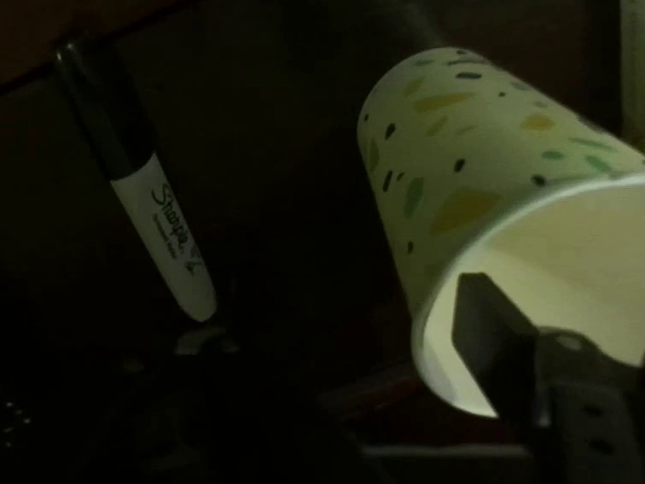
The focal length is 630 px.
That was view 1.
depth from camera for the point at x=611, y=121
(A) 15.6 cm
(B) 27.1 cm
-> (B) 27.1 cm
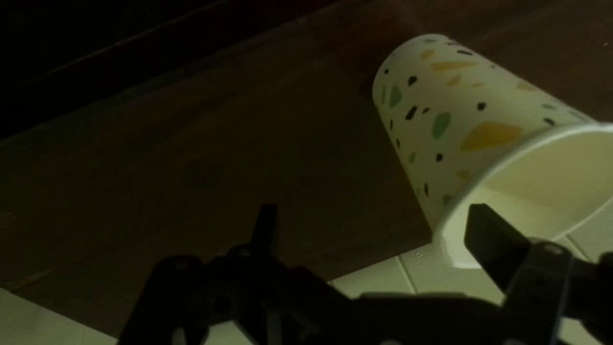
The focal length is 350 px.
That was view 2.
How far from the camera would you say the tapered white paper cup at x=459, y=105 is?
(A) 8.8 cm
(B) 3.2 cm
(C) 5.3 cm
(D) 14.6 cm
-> (D) 14.6 cm
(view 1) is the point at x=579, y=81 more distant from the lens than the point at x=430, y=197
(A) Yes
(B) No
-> (A) Yes
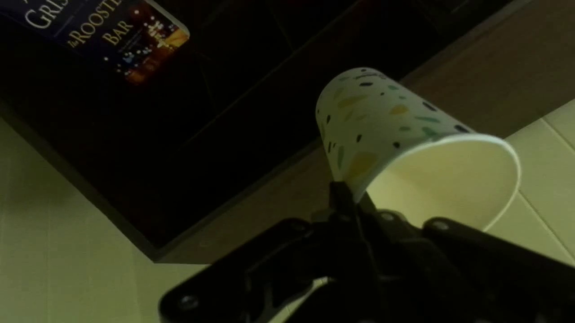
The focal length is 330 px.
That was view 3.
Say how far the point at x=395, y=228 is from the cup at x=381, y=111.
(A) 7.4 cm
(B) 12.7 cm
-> (A) 7.4 cm
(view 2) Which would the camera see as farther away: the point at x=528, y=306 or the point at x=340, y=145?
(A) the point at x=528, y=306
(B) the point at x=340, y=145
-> (B) the point at x=340, y=145
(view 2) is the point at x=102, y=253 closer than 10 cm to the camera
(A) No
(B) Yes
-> (A) No
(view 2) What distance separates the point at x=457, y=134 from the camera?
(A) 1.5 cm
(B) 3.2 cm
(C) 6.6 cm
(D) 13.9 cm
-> (D) 13.9 cm
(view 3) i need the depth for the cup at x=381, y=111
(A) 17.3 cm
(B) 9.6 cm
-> (A) 17.3 cm
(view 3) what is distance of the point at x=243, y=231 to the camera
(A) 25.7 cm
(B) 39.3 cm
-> (B) 39.3 cm
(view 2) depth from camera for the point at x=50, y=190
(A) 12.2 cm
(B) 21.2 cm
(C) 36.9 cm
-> (B) 21.2 cm
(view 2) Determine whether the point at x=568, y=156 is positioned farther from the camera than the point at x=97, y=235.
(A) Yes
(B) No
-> (B) No
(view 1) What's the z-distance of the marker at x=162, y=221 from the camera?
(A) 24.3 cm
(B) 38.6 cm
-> (A) 24.3 cm
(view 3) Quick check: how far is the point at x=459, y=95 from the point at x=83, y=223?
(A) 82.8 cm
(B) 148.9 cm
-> (A) 82.8 cm
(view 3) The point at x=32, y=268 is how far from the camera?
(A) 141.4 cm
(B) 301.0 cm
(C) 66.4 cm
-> (C) 66.4 cm
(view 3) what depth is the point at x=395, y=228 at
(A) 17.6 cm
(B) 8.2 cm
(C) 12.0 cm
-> (C) 12.0 cm
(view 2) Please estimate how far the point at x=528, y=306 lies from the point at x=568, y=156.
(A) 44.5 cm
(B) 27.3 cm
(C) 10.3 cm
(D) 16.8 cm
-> (C) 10.3 cm
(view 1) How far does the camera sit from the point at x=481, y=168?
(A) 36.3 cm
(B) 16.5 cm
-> (B) 16.5 cm
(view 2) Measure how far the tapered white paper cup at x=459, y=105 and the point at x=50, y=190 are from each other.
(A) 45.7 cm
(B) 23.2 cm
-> (B) 23.2 cm
